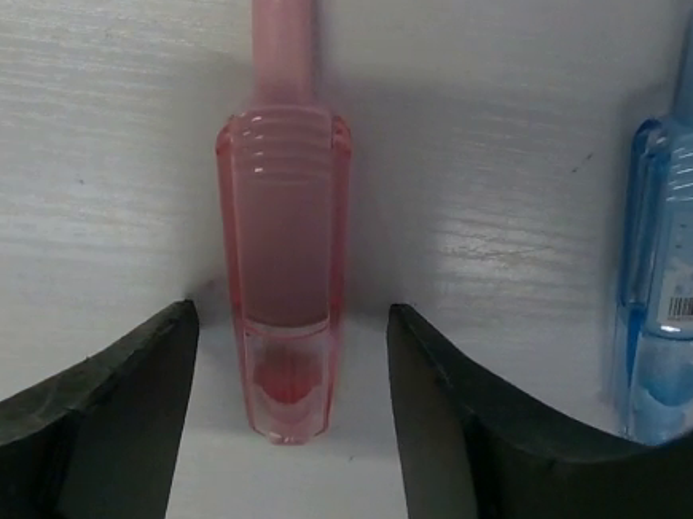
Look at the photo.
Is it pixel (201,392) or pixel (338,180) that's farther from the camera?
pixel (201,392)
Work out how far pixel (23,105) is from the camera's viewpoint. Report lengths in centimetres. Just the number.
12.3
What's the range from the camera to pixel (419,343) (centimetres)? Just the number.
11.4
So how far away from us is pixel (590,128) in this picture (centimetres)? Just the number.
12.8
